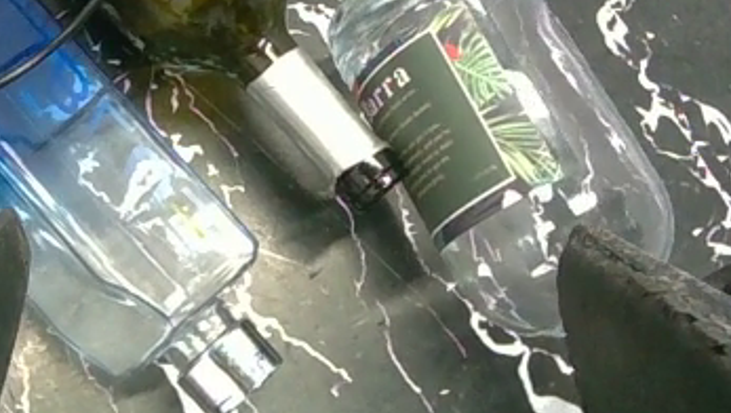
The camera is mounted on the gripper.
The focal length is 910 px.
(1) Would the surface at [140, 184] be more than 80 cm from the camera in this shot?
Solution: no
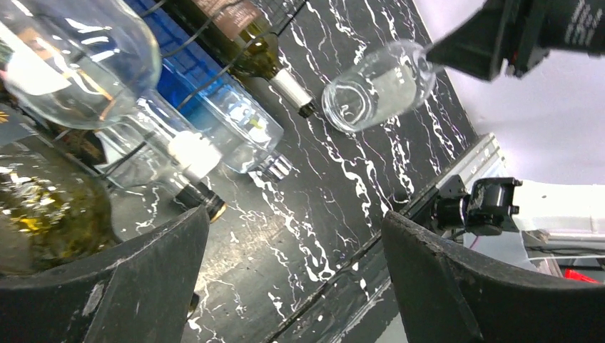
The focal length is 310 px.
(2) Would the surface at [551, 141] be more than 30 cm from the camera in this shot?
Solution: yes
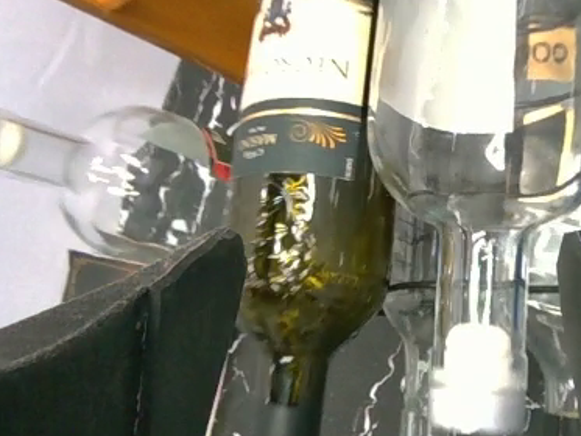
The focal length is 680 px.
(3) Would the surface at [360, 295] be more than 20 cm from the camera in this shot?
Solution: yes
